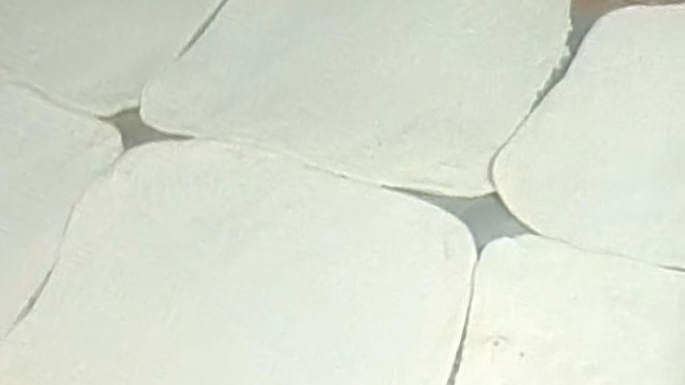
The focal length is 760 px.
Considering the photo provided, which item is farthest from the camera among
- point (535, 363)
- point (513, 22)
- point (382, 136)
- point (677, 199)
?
point (513, 22)

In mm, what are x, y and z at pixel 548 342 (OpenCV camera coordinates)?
(89, 65, 319)

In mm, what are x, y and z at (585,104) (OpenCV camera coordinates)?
(128, -47, 392)

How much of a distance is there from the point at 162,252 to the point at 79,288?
0.04m

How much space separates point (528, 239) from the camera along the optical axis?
1.143 ft

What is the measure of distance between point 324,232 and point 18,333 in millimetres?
141

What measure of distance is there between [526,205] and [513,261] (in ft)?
0.11

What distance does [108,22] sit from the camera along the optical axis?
1.502ft

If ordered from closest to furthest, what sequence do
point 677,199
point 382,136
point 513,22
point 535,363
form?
1. point 535,363
2. point 677,199
3. point 382,136
4. point 513,22

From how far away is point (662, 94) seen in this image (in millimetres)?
390

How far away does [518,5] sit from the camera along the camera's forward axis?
0.44 m

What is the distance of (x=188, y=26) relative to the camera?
1.485 ft

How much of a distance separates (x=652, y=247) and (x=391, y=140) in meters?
0.14

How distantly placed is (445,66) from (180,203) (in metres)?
0.16

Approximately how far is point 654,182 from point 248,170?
0.20 metres

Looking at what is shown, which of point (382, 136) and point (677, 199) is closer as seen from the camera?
point (677, 199)

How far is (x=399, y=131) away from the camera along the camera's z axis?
393mm

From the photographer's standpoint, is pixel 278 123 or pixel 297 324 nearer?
pixel 297 324

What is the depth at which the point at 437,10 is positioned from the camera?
44.6 centimetres

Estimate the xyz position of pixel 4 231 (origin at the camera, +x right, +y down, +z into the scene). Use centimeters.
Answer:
(-15.8, 1.9, 37.3)

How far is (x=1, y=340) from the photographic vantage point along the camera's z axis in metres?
0.34

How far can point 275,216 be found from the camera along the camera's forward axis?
0.36 metres

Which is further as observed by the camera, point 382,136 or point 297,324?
point 382,136
